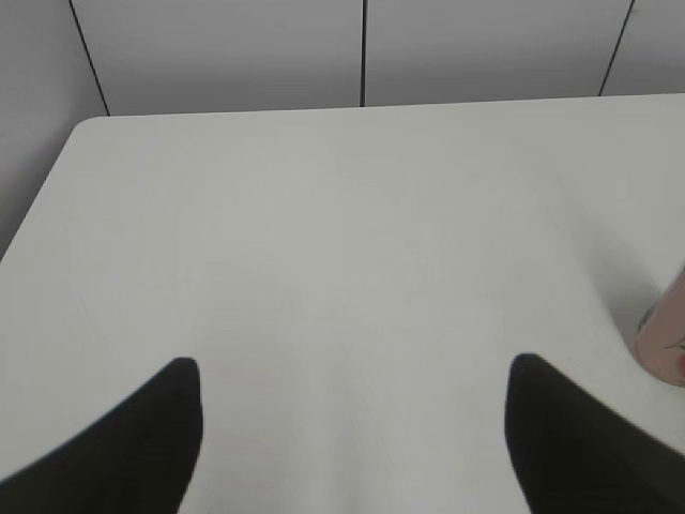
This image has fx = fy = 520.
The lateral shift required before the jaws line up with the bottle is 211 mm to the right.
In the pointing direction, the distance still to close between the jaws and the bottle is 215 mm.
